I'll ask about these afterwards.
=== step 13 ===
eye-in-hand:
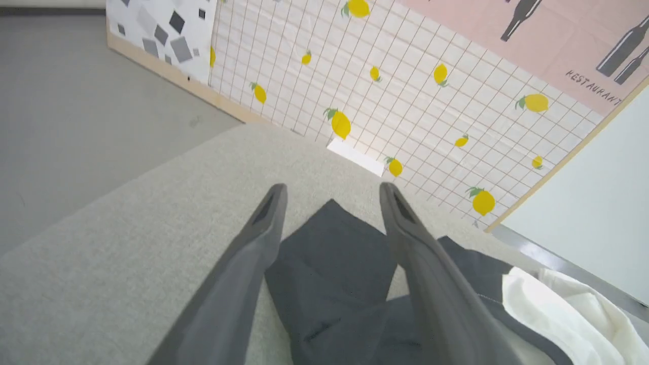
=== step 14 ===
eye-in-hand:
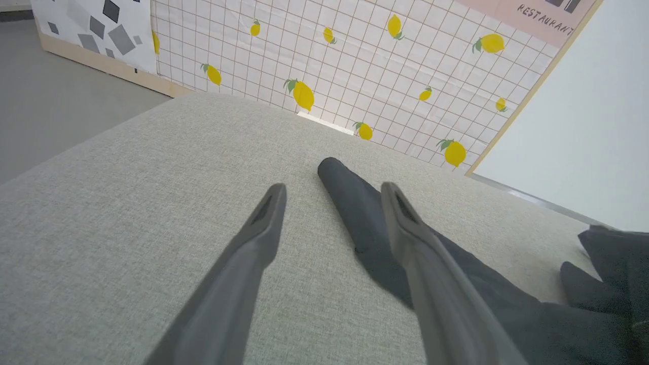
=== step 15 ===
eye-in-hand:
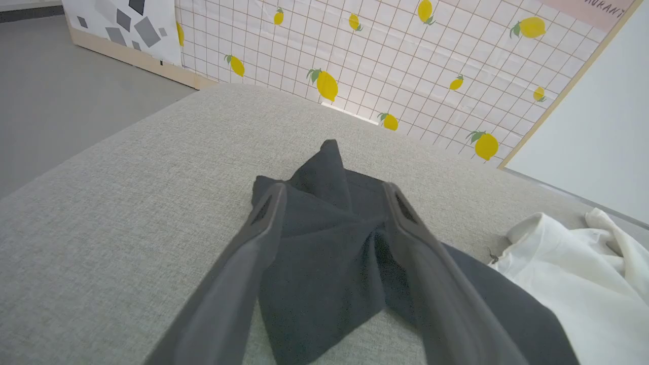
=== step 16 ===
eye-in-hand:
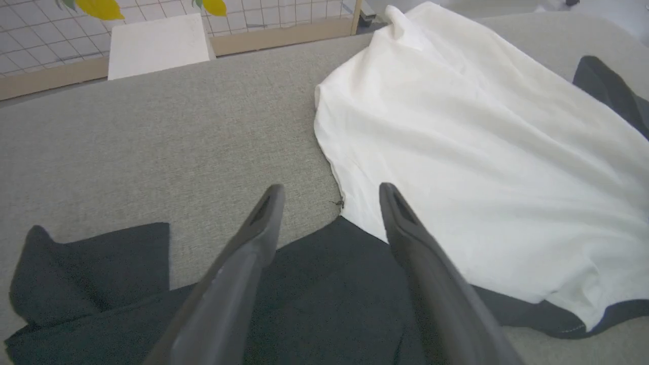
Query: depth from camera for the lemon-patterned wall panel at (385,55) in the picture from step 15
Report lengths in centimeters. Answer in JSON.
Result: {"result_cm": 76.5}
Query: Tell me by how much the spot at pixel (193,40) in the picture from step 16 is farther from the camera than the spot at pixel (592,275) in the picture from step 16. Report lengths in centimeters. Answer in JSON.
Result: {"result_cm": 41.3}
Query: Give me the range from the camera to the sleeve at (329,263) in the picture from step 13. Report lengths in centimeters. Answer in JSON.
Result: {"result_cm": 25.3}
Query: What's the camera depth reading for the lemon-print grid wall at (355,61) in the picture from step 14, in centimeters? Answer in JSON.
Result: {"result_cm": 79.7}
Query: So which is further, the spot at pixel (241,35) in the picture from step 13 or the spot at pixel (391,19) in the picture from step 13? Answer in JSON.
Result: {"result": "spot at pixel (241,35) in the picture from step 13"}
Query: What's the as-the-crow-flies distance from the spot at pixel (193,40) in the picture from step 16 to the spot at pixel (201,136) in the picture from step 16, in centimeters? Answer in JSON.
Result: {"result_cm": 51.0}
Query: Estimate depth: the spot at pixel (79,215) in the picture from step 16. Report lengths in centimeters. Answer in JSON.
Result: {"result_cm": 18.5}
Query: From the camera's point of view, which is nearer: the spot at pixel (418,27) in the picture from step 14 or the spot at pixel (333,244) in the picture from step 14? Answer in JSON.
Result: {"result": "spot at pixel (333,244) in the picture from step 14"}
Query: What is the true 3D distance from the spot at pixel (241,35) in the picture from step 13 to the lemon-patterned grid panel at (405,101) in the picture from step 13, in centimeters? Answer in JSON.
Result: {"result_cm": 62.0}
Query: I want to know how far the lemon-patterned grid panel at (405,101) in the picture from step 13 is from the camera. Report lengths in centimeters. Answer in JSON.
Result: {"result_cm": 81.8}
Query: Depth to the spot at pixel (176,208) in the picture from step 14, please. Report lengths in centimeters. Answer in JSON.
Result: {"result_cm": 20.9}
